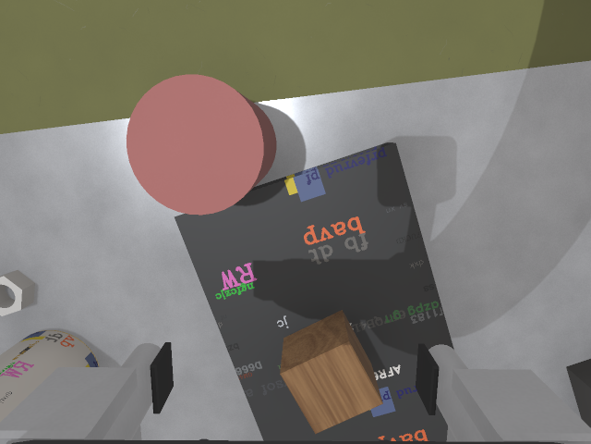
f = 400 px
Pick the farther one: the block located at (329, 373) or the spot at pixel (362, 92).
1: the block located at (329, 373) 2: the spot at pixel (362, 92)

2

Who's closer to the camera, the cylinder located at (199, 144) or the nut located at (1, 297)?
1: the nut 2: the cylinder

2

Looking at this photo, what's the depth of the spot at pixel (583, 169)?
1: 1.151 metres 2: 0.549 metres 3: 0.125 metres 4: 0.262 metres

4

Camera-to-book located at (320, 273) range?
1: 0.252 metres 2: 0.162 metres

1

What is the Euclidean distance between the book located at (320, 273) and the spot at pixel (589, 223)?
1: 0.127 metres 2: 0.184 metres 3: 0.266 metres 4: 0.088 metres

2

